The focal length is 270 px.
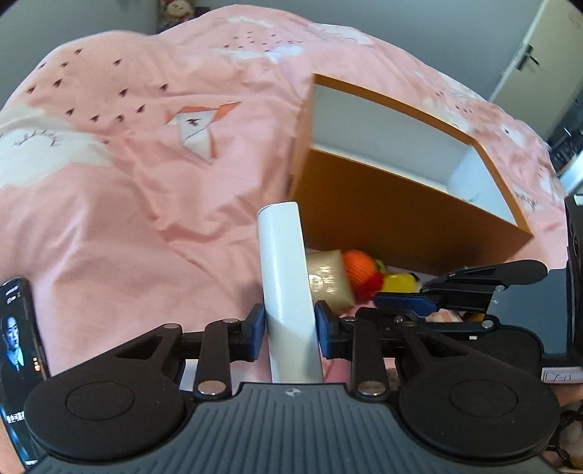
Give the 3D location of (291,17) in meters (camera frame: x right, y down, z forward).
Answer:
(-0.003, -0.917, 0.820)

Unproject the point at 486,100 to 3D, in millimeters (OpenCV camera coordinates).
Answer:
(1565, -1157, 1543)

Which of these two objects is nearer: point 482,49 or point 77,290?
point 77,290

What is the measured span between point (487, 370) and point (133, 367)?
0.323ft

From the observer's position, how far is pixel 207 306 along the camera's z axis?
196 mm

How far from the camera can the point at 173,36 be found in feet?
1.70

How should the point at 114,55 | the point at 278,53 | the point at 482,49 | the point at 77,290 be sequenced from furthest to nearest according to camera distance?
the point at 482,49 > the point at 278,53 > the point at 114,55 > the point at 77,290

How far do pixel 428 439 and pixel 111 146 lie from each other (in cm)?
35.9

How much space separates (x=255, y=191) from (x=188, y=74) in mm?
263

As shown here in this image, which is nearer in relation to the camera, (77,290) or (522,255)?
(77,290)

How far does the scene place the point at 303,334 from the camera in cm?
13.5

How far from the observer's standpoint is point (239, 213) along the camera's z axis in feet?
0.94

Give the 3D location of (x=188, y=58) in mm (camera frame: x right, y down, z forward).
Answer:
(-190, -338, 385)

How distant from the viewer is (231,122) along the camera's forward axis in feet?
1.16

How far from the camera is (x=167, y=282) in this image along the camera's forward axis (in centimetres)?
18.2

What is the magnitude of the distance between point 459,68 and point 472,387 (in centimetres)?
228.4

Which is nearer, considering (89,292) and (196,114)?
(89,292)

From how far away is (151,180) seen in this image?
0.27 meters

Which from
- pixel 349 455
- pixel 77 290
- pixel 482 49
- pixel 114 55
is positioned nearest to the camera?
pixel 349 455

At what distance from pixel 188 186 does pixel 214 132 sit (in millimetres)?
97

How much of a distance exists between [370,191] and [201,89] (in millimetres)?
330

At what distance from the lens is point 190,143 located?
0.31m

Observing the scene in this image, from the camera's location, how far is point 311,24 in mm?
829
